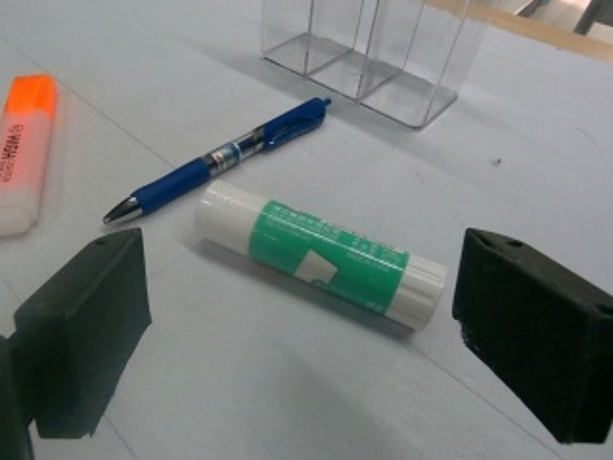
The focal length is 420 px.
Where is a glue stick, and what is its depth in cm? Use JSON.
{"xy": [384, 278], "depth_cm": 15.1}
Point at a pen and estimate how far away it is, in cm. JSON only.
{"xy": [294, 123], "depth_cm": 23.1}
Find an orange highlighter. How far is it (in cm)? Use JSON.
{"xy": [8, 196], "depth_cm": 18.0}
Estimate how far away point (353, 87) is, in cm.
26.1
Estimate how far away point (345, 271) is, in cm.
15.5
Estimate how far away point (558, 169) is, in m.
0.225
